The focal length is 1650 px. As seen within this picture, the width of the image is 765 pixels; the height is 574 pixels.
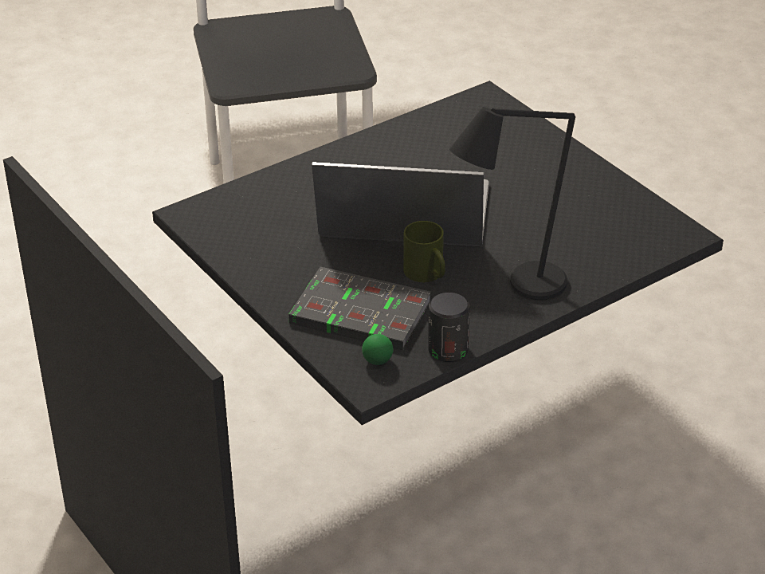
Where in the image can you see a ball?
(377, 349)

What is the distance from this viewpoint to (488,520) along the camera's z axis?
3689 millimetres

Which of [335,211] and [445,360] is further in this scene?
[335,211]

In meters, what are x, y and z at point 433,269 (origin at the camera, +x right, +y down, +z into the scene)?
(0.098, -0.033, 3.201)

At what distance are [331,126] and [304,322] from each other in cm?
194.3

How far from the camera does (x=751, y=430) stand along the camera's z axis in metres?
3.912

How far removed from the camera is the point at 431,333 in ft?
9.860

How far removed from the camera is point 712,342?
13.672ft

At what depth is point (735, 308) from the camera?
427.4cm

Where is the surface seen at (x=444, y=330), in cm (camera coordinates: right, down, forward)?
(11.1, 7.8, 297.8)

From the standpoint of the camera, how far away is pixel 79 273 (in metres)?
3.005

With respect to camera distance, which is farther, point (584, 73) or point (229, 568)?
point (584, 73)

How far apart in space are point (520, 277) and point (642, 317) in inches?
44.47

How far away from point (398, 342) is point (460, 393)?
100.2 cm

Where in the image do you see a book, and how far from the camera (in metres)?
(359, 307), 3.120 metres

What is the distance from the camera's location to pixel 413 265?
10.484 ft

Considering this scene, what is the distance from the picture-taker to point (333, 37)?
446.8 centimetres

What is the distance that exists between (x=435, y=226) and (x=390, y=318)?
23.0 centimetres

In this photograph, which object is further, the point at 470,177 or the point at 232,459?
the point at 232,459
